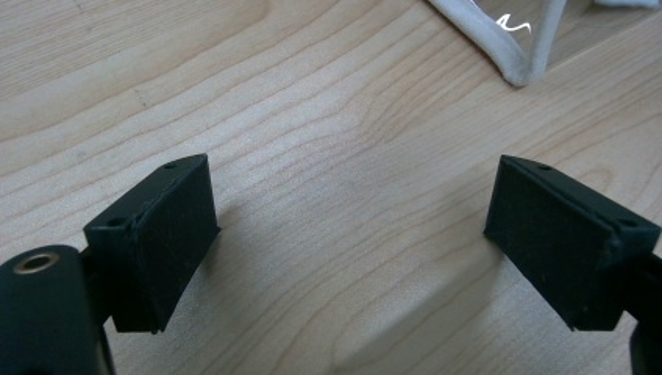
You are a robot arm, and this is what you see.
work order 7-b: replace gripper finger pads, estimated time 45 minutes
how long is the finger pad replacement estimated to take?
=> it's estimated to take 45 minutes.
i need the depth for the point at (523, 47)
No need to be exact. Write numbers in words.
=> five inches
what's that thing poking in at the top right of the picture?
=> something with a pale grey, v-shaped edge
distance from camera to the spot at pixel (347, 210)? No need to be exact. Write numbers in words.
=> four inches
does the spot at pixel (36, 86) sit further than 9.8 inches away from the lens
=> no
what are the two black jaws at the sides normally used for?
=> gripping and picking things up
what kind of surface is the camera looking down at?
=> it's a light wood-grain surface, like a tabletop.
